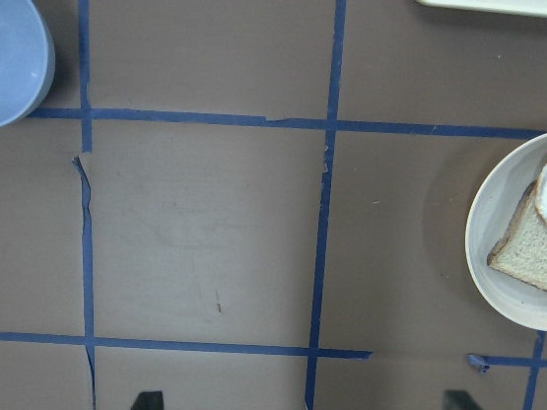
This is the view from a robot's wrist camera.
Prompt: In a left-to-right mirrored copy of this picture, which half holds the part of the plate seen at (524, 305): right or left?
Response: Left

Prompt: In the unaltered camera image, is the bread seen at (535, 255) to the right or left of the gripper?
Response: Right

